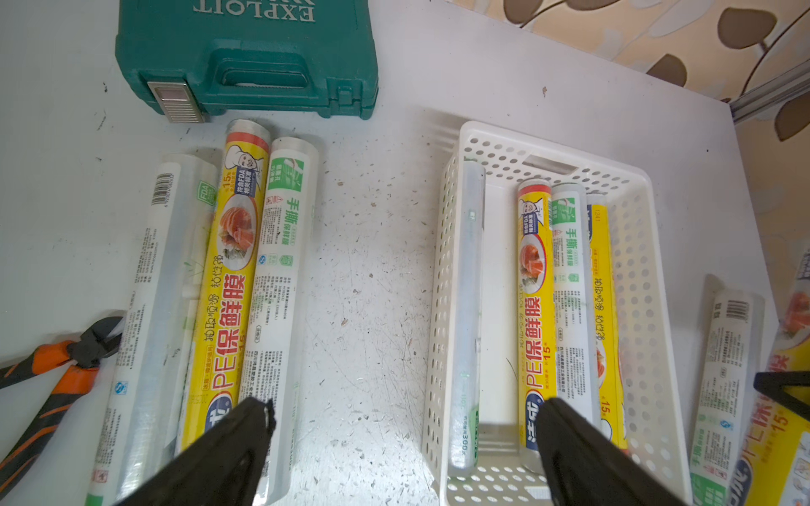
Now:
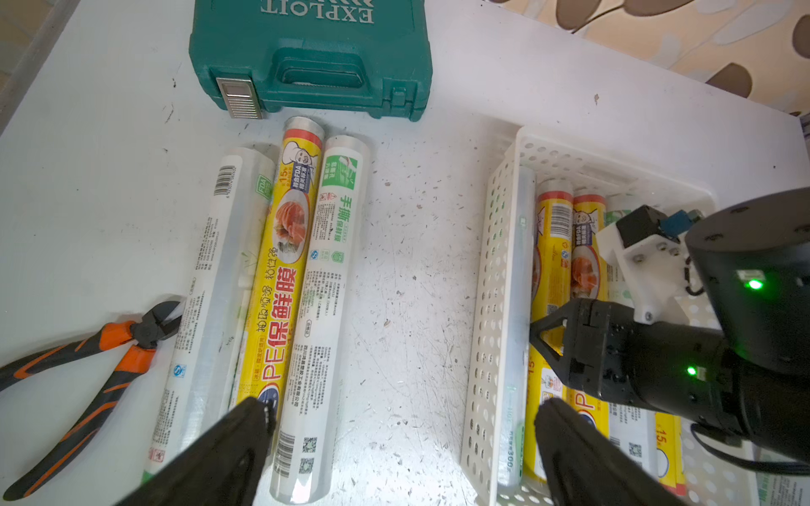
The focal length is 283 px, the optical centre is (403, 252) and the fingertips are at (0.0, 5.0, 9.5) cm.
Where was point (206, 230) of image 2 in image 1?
[144, 242]
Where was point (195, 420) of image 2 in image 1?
[141, 436]
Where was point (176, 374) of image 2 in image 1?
[118, 392]
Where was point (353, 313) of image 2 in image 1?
[309, 314]
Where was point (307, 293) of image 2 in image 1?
[256, 299]
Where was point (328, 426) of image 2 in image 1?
[283, 429]
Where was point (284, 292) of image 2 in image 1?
[232, 299]
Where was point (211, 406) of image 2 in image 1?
[159, 420]
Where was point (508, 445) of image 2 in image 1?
[462, 430]
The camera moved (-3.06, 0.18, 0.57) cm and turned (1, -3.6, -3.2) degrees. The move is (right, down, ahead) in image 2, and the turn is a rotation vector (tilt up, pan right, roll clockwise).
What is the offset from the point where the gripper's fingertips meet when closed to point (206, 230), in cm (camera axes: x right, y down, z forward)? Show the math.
Same point in image 1: (144, 242)
Lens distortion: small
Without the rotation = (144, 242) rotated by (-1, 3.6, 3.2) degrees = (176, 234)
Shift in x = 176 − 206 = -30 px
Pixels from centre = 176 − 403 = -227 px
Depth = (focal length × move right − pixels from centre × move ahead) ÷ shift = (283 × (-3.06) − (-227) × 0.57) ÷ (-30) = (-865.98 − (-129.39)) ÷ (-30) = -736.59 ÷ (-30) = 24.6 cm
Right of the camera ≈ -17.2 cm
Down from the camera ≈ -1.7 cm
From the fingertips = (right, down, depth) − fingertips = (-17.2, -1.7, 24.6) − (0.0, 5.0, 9.5) = (-17.2, -6.7, 15.1) cm
Between the fingers? no
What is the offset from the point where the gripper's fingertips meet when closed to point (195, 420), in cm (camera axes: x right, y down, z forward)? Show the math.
Same point in image 1: (141, 436)
Lens distortion: small
Without the rotation = (141, 436) rotated by (-1, 3.6, 3.2) degrees = (160, 419)
Shift in x = 160 − 195 = -35 px
Pixels from centre = 160 − 403 = -243 px
Depth = (focal length × move right − pixels from centre × move ahead) ÷ shift = (283 × (-3.06) − (-243) × 0.57) ÷ (-35) = (-865.98 − (-138.51)) ÷ (-35) = -727.47 ÷ (-35) = 20.8 cm
Right of the camera ≈ -15.4 cm
Down from the camera ≈ 11.6 cm
From the fingertips = (right, down, depth) − fingertips = (-15.4, 11.6, 20.8) − (0.0, 5.0, 9.5) = (-15.4, 6.6, 11.3) cm
Between the fingers? no
